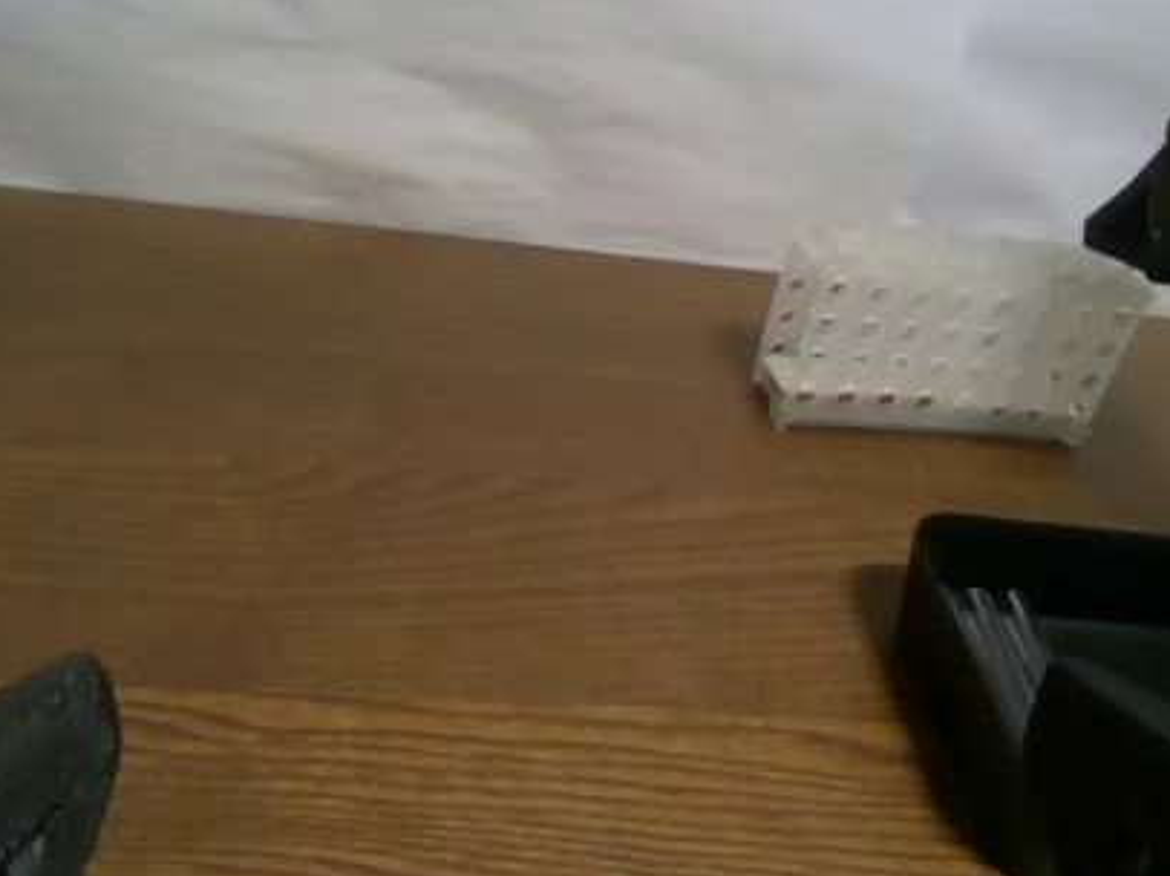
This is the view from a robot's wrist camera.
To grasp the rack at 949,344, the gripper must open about 10.2 centimeters.
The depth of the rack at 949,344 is 46.8 centimeters.
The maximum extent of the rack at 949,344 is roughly 18.5 centimeters.
